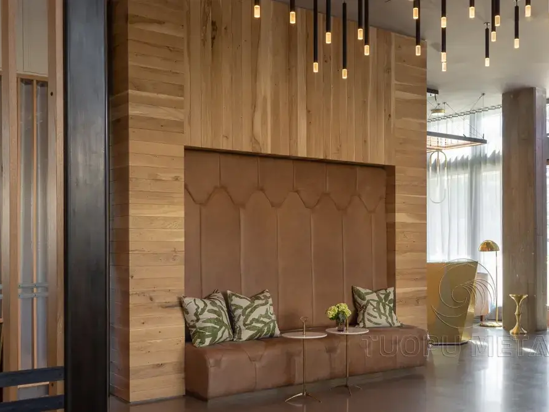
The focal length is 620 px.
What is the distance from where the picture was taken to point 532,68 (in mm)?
8613

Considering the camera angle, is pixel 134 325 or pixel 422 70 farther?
pixel 422 70

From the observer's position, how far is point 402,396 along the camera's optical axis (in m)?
5.50

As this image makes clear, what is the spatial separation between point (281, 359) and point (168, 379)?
1003mm

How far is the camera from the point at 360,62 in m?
6.88

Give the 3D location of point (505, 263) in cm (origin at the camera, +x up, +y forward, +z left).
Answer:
(-90, 980, -364)

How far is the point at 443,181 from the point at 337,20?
19.9ft

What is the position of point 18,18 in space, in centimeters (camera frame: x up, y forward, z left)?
(174, 581, 237)

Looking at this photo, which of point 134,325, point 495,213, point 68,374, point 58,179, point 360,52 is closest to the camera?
point 68,374

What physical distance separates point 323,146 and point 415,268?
1900mm

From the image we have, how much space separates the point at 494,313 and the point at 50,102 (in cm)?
1008

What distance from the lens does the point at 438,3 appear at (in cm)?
627

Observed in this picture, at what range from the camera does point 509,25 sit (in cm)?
701

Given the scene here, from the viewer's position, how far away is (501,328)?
32.7 ft

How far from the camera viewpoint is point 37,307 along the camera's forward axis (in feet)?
19.5

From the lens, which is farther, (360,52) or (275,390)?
(360,52)

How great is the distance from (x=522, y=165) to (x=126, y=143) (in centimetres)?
669

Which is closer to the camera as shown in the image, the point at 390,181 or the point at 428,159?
the point at 390,181

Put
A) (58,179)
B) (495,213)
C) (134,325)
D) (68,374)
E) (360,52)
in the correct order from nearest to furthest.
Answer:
(68,374) < (58,179) < (134,325) < (360,52) < (495,213)

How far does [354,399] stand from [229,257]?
69.5 inches

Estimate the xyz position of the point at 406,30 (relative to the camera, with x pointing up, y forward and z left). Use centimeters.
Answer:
(202, 716, -151)

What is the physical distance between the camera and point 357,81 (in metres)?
6.84

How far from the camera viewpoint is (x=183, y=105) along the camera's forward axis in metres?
5.62
